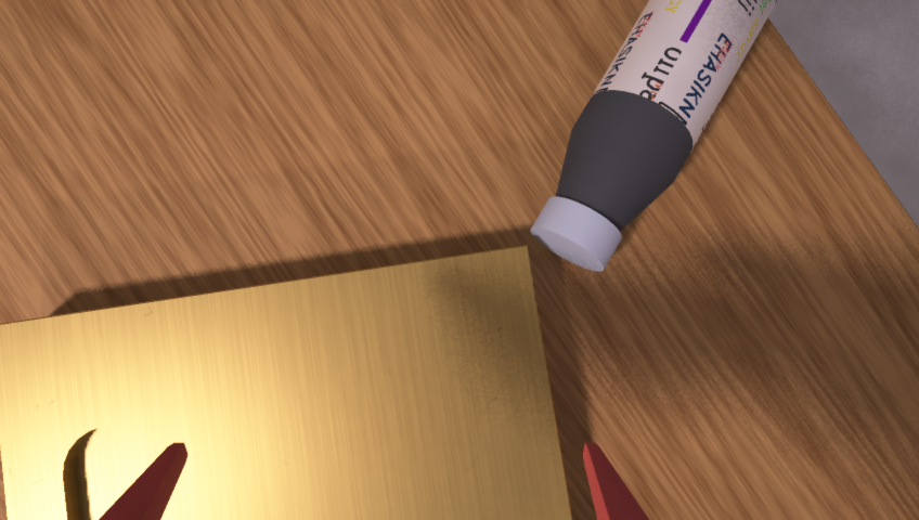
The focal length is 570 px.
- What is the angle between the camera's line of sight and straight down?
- Approx. 7°
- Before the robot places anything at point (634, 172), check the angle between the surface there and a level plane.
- Approx. 20°
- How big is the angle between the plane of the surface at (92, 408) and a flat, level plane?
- Approx. 0°
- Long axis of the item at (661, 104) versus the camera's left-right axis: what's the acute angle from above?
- Approx. 59°
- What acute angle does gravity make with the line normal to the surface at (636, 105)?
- Approx. 23°
